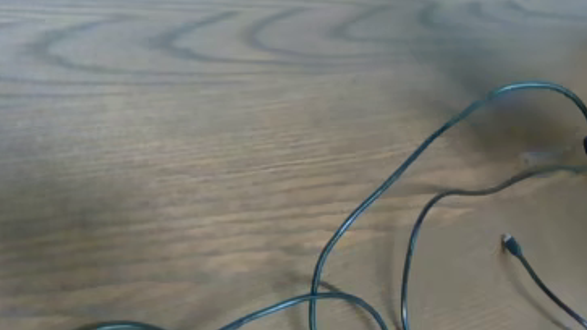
Measured from the camera, is point 285,308 farther than point 152,112?
No.
Measured from the camera, is point 345,230 farther than point 350,25?
No.
Measured from the camera, is point 21,18 farther than point 418,12?
No.
how far away is point 269,167 from the camera in this shot
A rough figure will do.
Roughly 19 inches.
How far would I have to move to get from point 285,308 to point 21,18 in a straight line? A rough figure will do.
Roughly 14 inches.
Any idea how far point 152,112 is from point 269,167? A rough figure will do.
Roughly 5 inches.
I need the actual distance from point 350,25 to point 418,12, not the on-screen one. A rough figure will do.
Roughly 4 inches.
